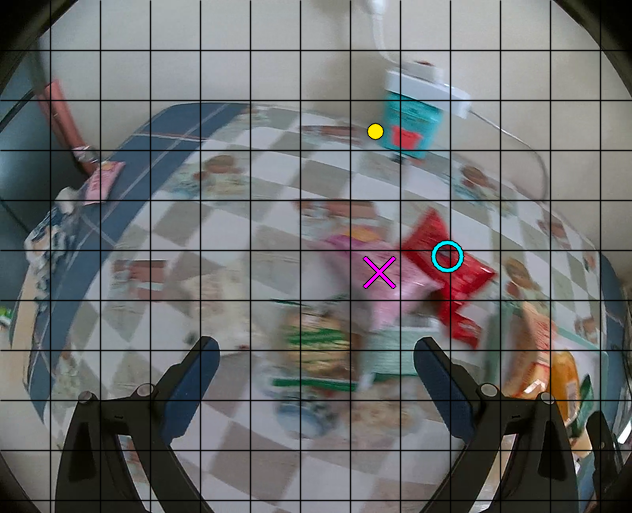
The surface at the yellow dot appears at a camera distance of 0.350 m.
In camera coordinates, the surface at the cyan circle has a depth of 0.176 m.
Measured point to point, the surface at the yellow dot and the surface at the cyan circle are 0.283 m apart.
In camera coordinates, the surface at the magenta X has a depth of 0.174 m.
